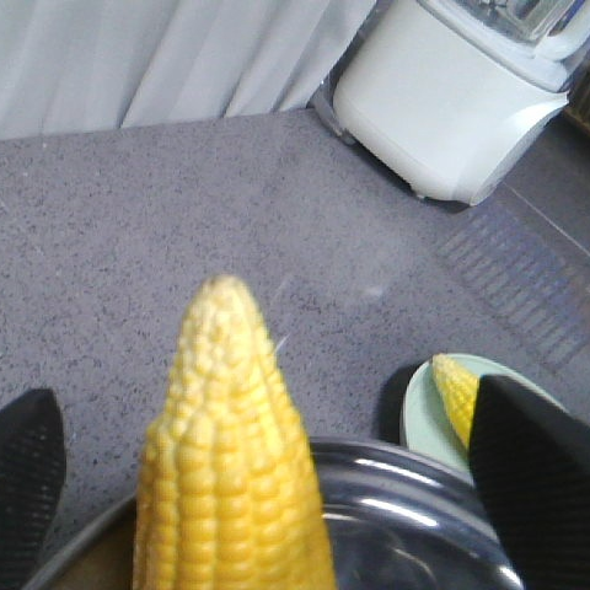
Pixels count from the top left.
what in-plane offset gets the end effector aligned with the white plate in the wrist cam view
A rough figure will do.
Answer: 0.11 m right, 0.18 m down
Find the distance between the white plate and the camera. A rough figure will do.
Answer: 0.40 m
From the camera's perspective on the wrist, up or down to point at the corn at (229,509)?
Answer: down
